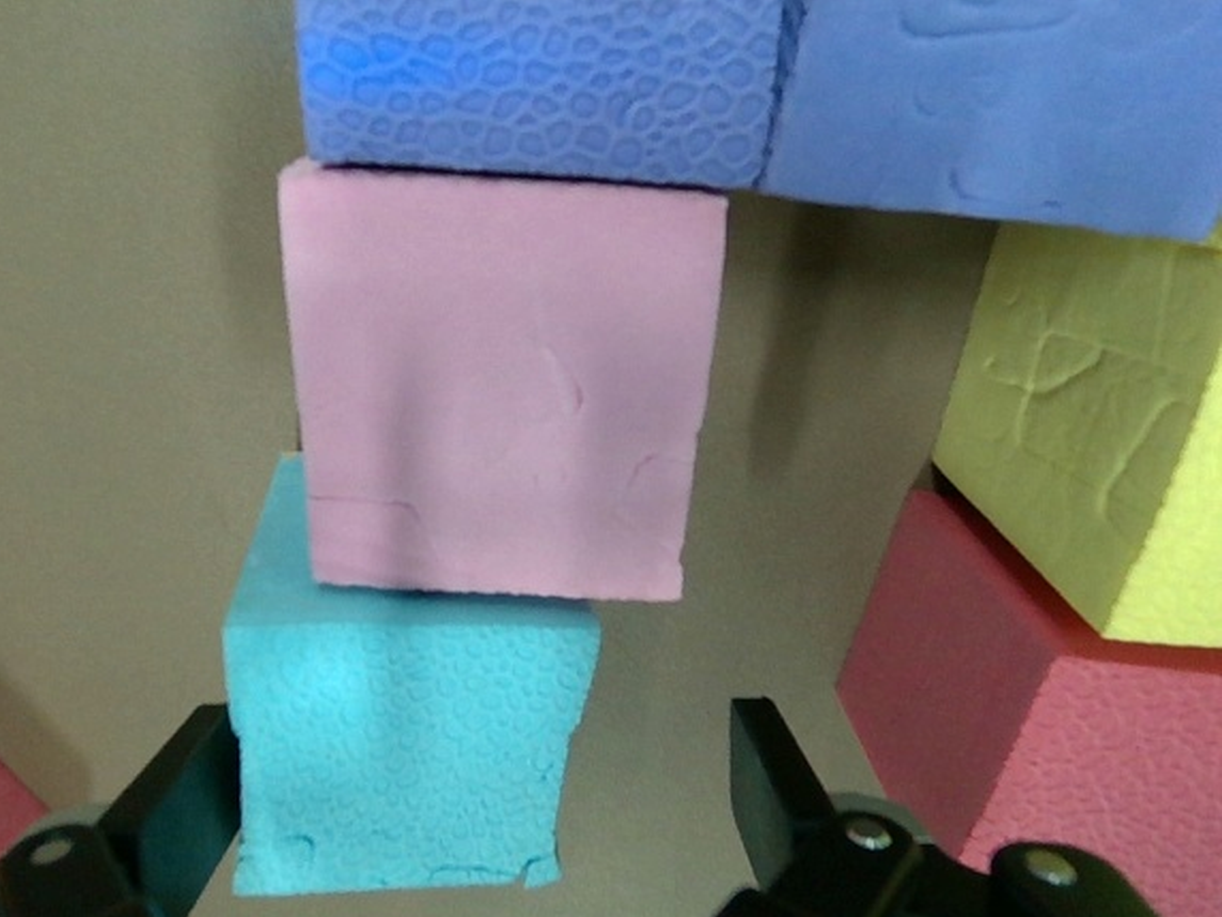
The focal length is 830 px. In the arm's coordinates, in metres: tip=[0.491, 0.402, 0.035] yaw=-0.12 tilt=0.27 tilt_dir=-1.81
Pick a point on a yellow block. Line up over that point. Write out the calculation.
Yellow block: at (1082, 428)
Where the gripper would land: (488, 713)
Gap right in the picture ≈ 0.102 m
Gap up in the picture ≈ 0.061 m
Picture right, in the arm's axes = (cos(yaw), sin(yaw)) = (cos(-0.12), sin(-0.12)) = (0.993, -0.120)
Picture up, in the arm's axes = (-sin(yaw), cos(yaw)) = (0.120, 0.993)
Move = gap right × picture right + gap up × picture up = 0.102 × (0.993, -0.120) + 0.061 × (0.120, 0.993) = (0.109, 0.048) m
Target = tip + move = (0.491, 0.402) + (0.109, 0.048) = (0.600, 0.450) m
Length of the move = √(0.109² + 0.048²) = 0.119 m
Lined up before moving (within 0.02 m)? 0.119 ≥ 0.02, so no
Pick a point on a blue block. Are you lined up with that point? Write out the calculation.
Blue block: at (402, 719)
Where the gripper would land: (488, 713)
Gap right in the picture ≈ -0.011 m
Gap up in the picture ≈ 0.022 m
Picture right, in the arm's axes = (cos(yaw), sin(yaw)) = (cos(-0.12), sin(-0.12)) = (0.993, -0.120)
Picture up, in the arm's axes = (-sin(yaw), cos(yaw)) = (0.120, 0.993)
Move = gap right × picture right + gap up × picture up = -0.011 × (0.993, -0.120) + 0.022 × (0.120, 0.993) = (-0.008, 0.023) m
Target = tip + move = (0.491, 0.402) + (-0.008, 0.023) = (0.483, 0.425) m
Length of the move = √((-0.008)² + 0.023²) = 0.024 m
Lined up (within 0.02 m)? 0.024 ≥ 0.02, so no
